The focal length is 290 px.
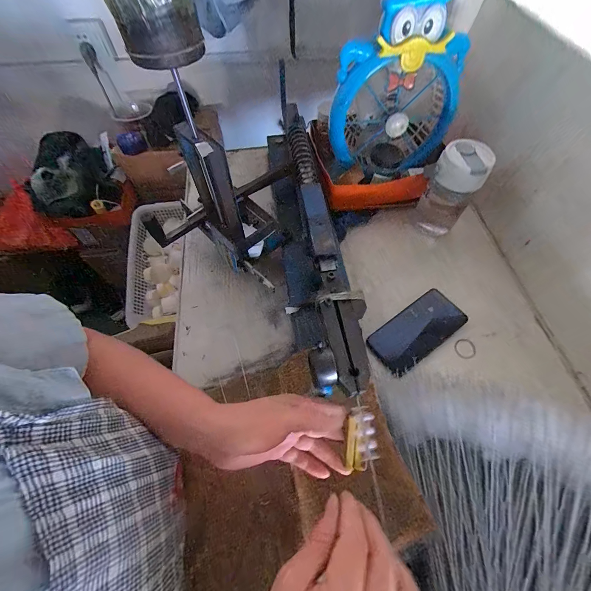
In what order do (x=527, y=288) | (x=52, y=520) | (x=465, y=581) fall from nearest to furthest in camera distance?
(x=52, y=520)
(x=465, y=581)
(x=527, y=288)

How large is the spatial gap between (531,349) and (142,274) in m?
0.911

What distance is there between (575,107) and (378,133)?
0.281 meters

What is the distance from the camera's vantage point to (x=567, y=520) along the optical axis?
299mm

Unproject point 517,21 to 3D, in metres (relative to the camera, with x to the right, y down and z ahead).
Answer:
(0.355, -0.438, 0.460)

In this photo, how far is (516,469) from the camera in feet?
1.029

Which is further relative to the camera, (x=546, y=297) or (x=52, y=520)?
(x=546, y=297)

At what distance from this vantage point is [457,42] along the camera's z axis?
0.450 m

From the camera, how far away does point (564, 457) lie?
1.004 ft

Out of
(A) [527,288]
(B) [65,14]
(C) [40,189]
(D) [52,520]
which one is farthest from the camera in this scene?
(C) [40,189]

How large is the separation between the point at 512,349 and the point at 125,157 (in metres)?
1.037

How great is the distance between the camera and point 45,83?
80.8cm

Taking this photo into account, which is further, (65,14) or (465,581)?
(65,14)

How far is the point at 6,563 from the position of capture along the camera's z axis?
15.1 centimetres

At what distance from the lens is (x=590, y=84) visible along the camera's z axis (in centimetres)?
39.1

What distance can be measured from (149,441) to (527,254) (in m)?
0.613

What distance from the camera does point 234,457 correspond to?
262 mm

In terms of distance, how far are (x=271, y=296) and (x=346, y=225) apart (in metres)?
0.210

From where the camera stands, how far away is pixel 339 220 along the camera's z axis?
568mm

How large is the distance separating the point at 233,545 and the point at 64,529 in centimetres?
23.4

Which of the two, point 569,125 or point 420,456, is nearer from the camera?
point 420,456

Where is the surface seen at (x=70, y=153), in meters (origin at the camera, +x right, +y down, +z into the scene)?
(-0.604, -0.380, 0.774)

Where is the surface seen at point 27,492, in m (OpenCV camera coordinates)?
(-0.160, 0.117, 0.172)
